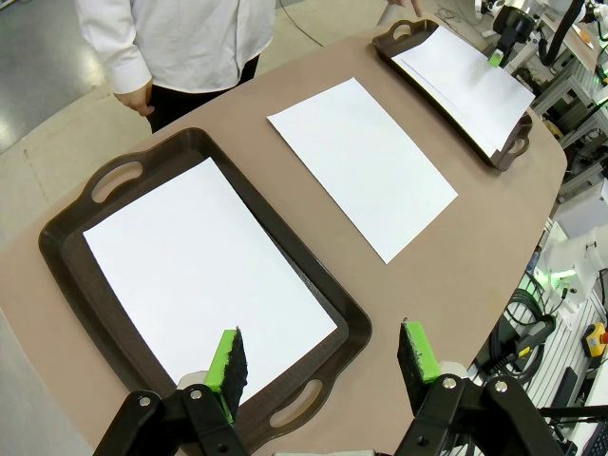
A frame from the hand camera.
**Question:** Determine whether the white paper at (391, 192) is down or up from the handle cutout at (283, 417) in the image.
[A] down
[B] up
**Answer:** B

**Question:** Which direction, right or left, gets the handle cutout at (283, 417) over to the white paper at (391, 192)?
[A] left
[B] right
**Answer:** B

